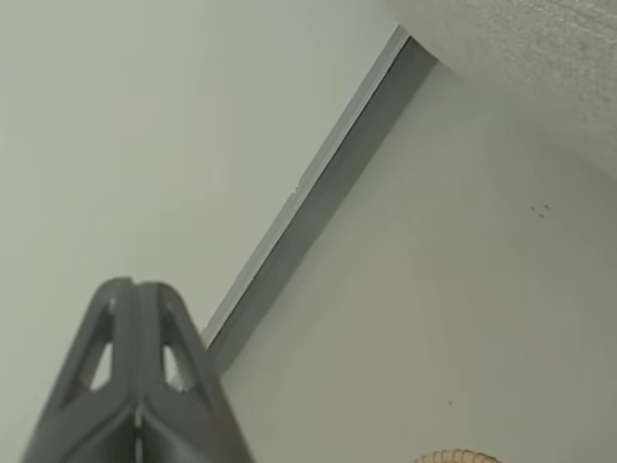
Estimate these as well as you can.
### the point at x=436, y=397 or the point at x=306, y=313 nearer to camera
point at x=436, y=397

### What's the depth of the point at x=199, y=177 in this frame? (in cm)
81.9

### Can you tell how far the point at x=614, y=202 is from the camera? (in cm)
63.1

### How far back from the lens is the point at x=560, y=323? (in cm)
63.0

### Let me know the depth of the point at x=407, y=270. (in cm)
78.9

### Estimate the distance from the camera to the point at x=496, y=280. (in cm)
69.6

